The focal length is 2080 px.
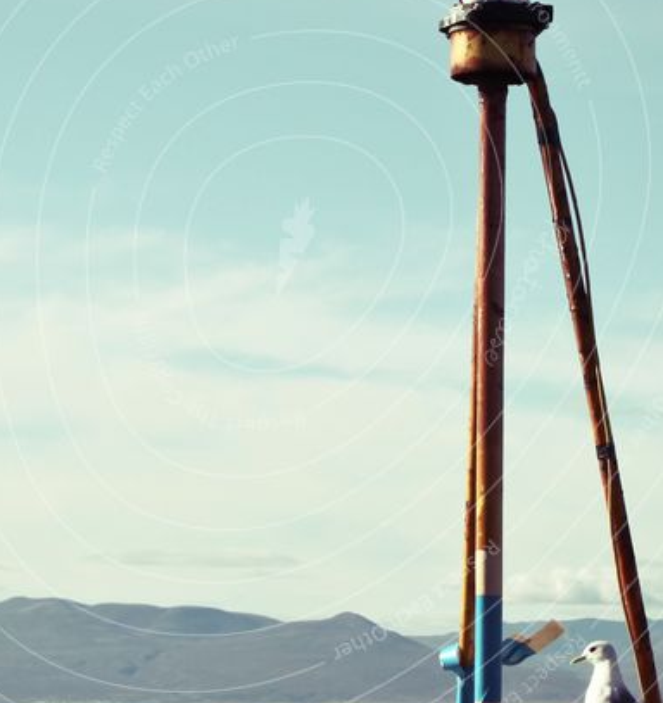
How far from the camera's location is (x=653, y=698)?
1354 centimetres

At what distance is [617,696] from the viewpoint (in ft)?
52.9

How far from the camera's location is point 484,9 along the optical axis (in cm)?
1353

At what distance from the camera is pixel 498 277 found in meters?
13.4

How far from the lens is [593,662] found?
17.5 metres

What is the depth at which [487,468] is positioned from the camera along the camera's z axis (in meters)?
13.1

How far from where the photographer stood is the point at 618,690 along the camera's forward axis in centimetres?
1626

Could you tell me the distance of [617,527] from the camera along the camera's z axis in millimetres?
13777
